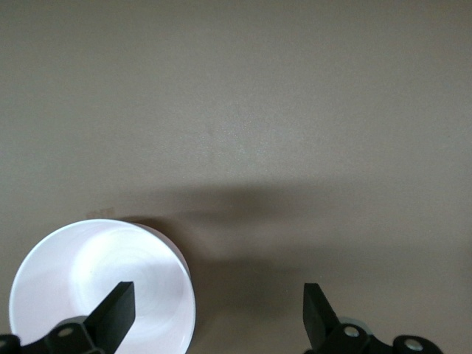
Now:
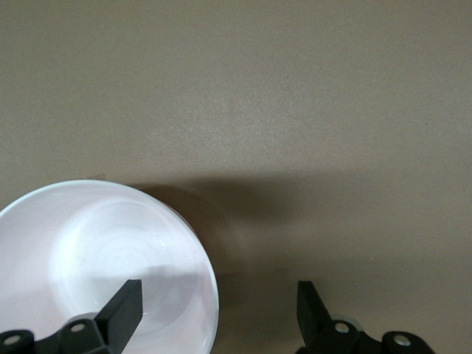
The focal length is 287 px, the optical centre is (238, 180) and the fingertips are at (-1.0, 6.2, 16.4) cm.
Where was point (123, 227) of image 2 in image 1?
[124, 248]
